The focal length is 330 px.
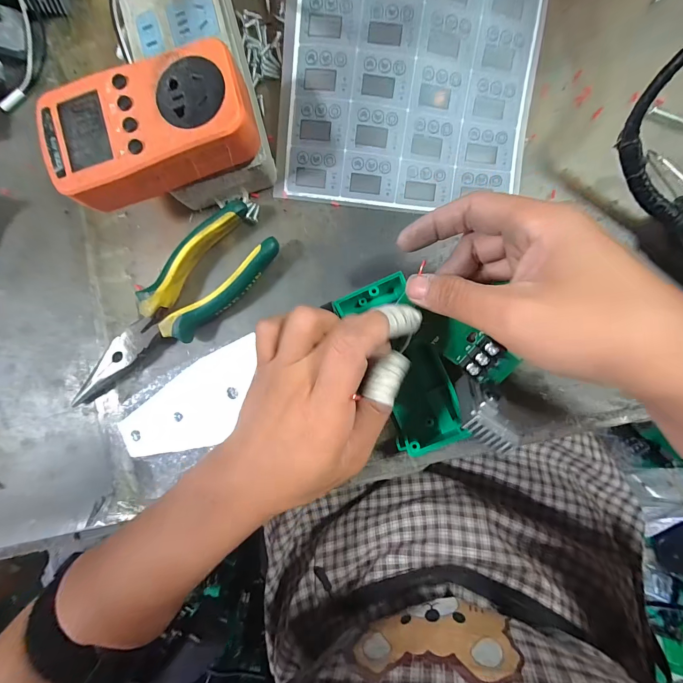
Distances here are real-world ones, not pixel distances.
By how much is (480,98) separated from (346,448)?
0.26m

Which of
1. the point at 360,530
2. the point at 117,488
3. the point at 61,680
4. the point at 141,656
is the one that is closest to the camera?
the point at 61,680

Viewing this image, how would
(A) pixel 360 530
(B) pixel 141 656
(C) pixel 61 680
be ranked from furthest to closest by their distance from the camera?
(A) pixel 360 530 → (B) pixel 141 656 → (C) pixel 61 680

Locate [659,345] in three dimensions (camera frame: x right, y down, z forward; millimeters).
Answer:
(117, 1, 121)

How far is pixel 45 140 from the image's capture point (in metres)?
0.20

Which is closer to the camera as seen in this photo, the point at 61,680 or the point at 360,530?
the point at 61,680

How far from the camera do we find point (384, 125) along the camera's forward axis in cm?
23.5

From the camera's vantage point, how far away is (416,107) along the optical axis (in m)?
0.23

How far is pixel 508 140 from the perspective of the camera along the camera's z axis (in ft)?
0.79

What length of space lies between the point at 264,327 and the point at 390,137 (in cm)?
17.1

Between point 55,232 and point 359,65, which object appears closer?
point 359,65

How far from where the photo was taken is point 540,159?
245mm

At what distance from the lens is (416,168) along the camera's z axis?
24.2 cm

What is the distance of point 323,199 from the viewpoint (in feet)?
0.81

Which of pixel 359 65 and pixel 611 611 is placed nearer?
pixel 359 65

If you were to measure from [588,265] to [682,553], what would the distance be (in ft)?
0.68

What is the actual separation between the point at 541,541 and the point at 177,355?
35.9 cm

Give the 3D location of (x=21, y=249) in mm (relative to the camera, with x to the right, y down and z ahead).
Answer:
(-264, -76, 269)

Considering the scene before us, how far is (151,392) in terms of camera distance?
239 millimetres

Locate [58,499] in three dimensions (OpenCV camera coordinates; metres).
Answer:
(-0.225, 0.126, 0.259)

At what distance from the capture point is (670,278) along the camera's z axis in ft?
0.78

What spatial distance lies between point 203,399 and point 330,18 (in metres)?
0.28

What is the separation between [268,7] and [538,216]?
0.914ft
